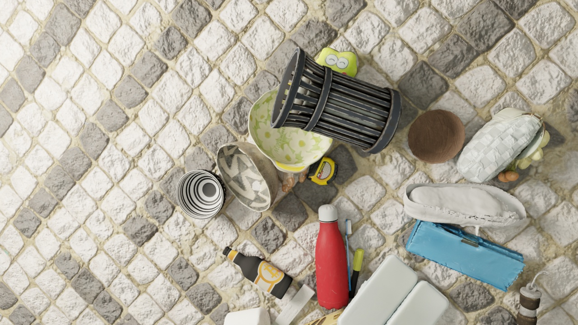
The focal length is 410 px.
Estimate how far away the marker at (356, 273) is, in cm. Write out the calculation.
Edges: (360, 248), (351, 299)
Physical size parallel to the image plane ≈ 12.3 cm
Size in the image = √((360 - 351)² + (299 - 248)²) = 52 px
Distance = focal length · physical size / size in the image = 410 · 12.3 / 52 = 97.0 cm
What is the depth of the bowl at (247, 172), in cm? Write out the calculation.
Edges: (222, 144), (273, 202)
Physical size parallel to the image plane ≈ 17.6 cm
Size in the image = √((273 - 222)² + (202 - 144)²) = 77 px
Distance = focal length · physical size / size in the image = 410 · 17.6 / 77 = 93.7 cm
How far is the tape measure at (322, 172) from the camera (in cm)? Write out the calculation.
Edges: (308, 170), (337, 170)
Physical size parallel to the image plane ≈ 6.7 cm
Size in the image = 337 - 308 = 29 px
Distance = focal length · physical size / size in the image = 410 · 6.7 / 29 = 94.7 cm
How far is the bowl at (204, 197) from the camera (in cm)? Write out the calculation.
Edges: (175, 193), (226, 193)
Physical size parallel to the image plane ≈ 12.3 cm
Size in the image = 226 - 175 = 51 px
Distance = focal length · physical size / size in the image = 410 · 12.3 / 51 = 98.9 cm
